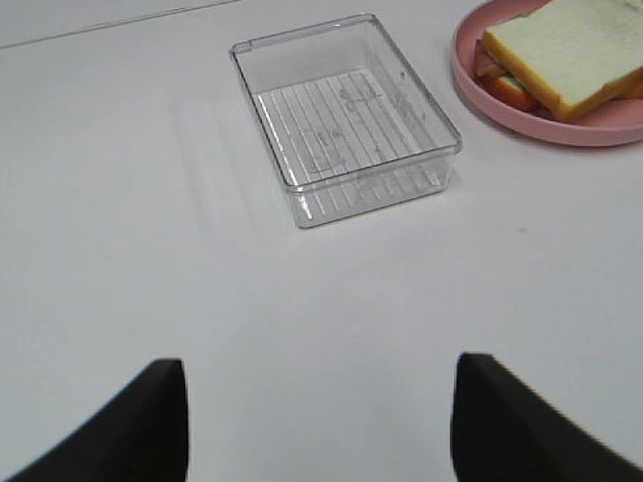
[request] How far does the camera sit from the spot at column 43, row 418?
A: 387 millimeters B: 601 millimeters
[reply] A
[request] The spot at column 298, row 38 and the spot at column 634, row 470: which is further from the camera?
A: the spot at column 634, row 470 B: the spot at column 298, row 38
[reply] B
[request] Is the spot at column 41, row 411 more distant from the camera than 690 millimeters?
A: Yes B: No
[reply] B
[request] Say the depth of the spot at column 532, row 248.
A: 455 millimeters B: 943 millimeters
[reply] A
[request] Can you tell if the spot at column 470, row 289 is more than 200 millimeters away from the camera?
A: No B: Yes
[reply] B
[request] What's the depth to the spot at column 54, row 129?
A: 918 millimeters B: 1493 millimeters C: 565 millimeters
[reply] C
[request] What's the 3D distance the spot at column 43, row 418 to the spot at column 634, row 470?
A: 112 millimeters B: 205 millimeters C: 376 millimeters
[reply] C
